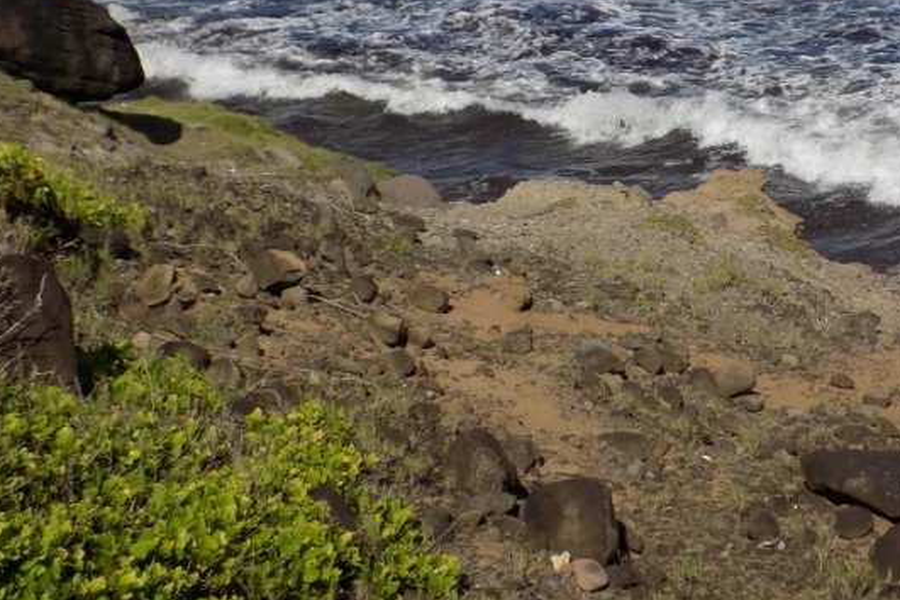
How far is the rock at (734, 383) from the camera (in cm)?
659.4
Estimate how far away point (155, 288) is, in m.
6.297
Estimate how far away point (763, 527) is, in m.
5.410
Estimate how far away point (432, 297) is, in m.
7.090
